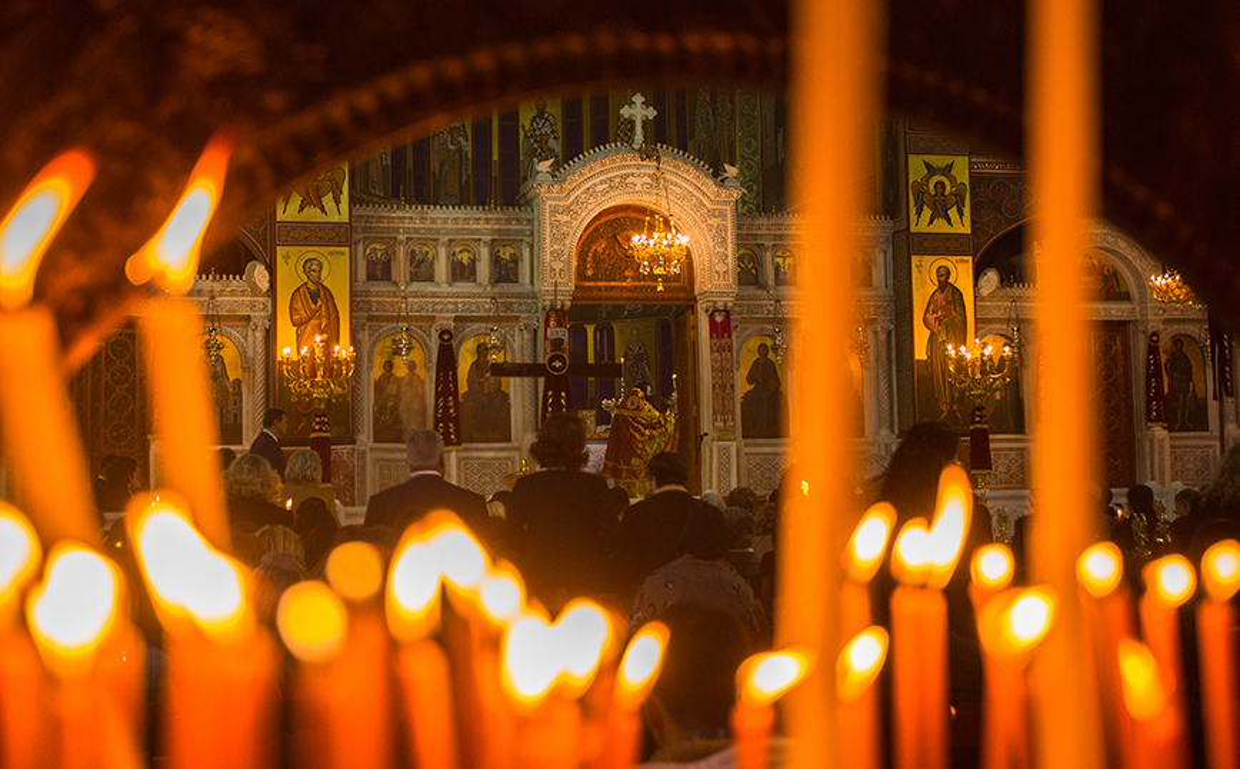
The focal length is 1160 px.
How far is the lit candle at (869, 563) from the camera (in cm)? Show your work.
Edges: (879, 502), (846, 642)
True size ≈ 38.1 cm
Size in the image = √((879 − 846)² + (642 − 502)²) = 144 px
Depth = focal length × true size / size in the image = 1160 × 38.1 / 144 = 306.9 cm
